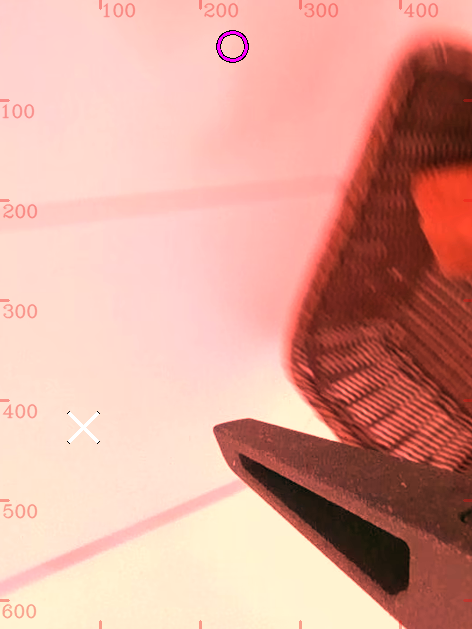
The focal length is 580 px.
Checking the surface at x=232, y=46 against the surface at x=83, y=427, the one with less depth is the surface at x=232, y=46.
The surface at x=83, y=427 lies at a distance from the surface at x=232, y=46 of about 0.306m.
